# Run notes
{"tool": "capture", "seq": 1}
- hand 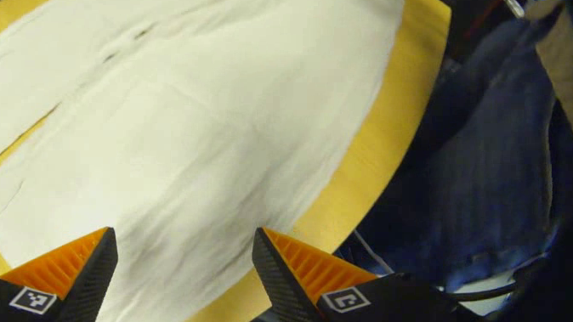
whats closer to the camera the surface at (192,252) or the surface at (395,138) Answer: the surface at (192,252)
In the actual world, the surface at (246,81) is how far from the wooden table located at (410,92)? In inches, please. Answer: ~7.9 inches
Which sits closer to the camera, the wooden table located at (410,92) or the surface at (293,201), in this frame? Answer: the surface at (293,201)
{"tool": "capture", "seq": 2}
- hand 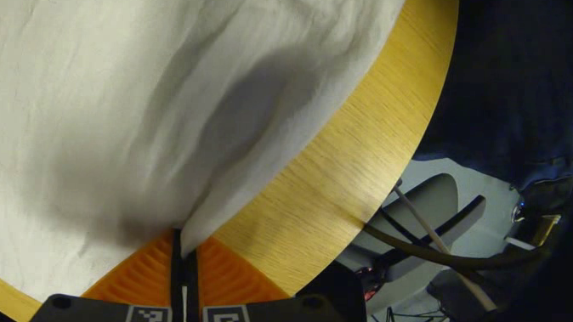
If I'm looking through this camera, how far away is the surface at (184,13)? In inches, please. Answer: ~4.2 inches
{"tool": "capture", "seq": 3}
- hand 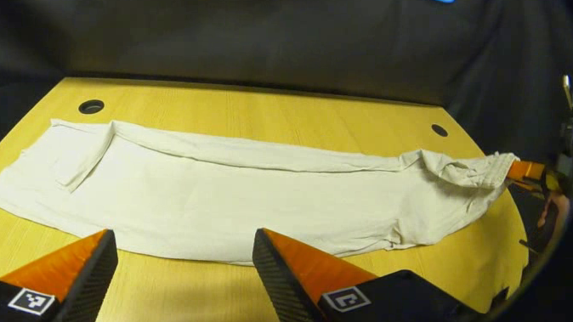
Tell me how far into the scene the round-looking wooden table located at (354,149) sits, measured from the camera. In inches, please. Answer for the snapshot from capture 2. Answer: ~5.8 inches
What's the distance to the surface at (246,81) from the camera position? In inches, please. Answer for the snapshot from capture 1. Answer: ~9.9 inches
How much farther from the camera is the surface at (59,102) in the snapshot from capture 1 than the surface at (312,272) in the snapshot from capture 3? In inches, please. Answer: 3.0 inches
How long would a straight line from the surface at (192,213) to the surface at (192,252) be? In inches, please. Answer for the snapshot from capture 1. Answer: ~1.4 inches
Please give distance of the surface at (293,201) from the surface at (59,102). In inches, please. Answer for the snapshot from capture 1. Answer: ~9.8 inches
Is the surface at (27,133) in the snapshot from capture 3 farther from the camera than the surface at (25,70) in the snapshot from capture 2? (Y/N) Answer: Y
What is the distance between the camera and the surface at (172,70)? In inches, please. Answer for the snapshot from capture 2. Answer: ~4.3 inches
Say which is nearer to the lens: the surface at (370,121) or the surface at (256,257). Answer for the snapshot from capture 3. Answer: the surface at (256,257)
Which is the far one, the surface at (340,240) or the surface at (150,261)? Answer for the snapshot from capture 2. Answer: the surface at (340,240)
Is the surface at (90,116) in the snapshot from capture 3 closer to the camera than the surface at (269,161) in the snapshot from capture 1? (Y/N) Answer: N
